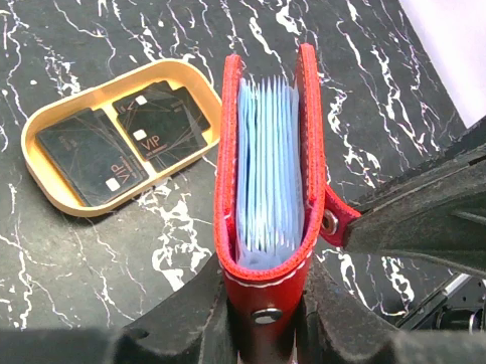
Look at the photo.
[request] In the real world, how wide is the dark card at 83,142, in m? Return JSON.
[reply] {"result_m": 0.068}
[request] between the dark card at 83,142 and the tan tray which is further from camera
Return JSON.
[reply] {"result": "tan tray"}
[request] Estimate the distance that separates the tan tray at 174,71 and the dark card at 83,142. (in m) Return JSON.
[reply] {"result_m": 0.125}
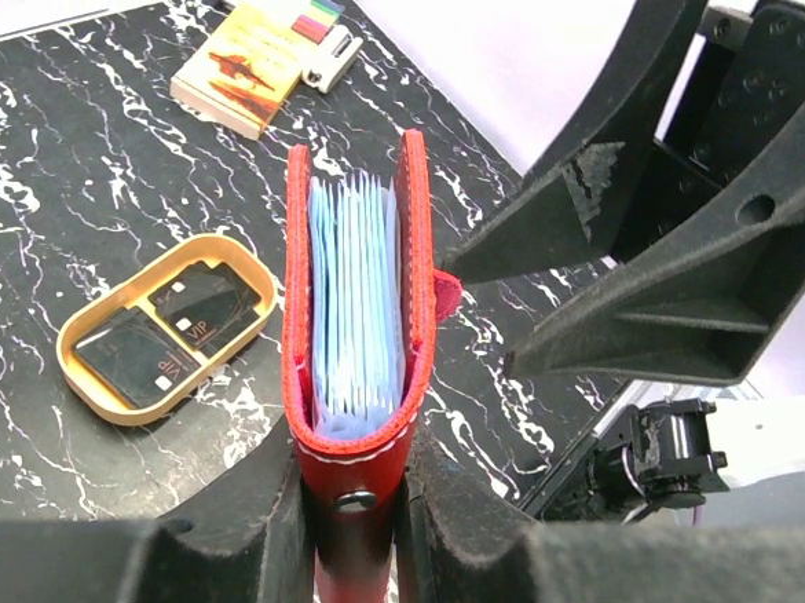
[request] between the dark card at 131,354 and the orange booklet at 237,79 which is further from camera
Return JSON.
[reply] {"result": "orange booklet"}
[request] Estimate the distance that separates the tan tray at 212,248 and the orange booklet at 237,79. (in m) Return JSON.
[reply] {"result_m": 0.232}
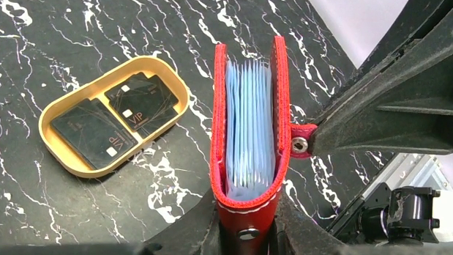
[request] Estimate the distance that separates the dark card at 92,132 and the tan tray at 148,64. (in m) Return JSON.
[reply] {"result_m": 0.128}
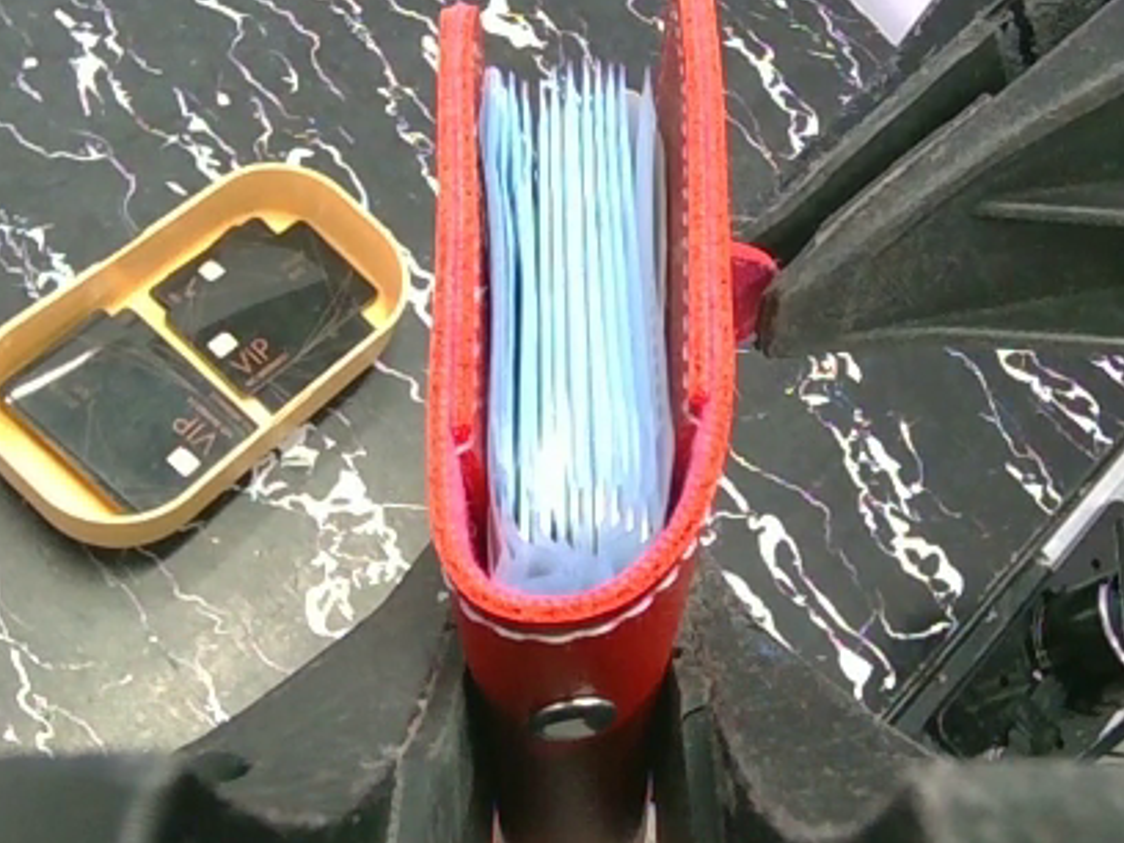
[request] Estimate the distance that separates the tan tray at 271,194 and the dark card at 117,403. (in m) Return JSON.
[reply] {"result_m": 0.128}
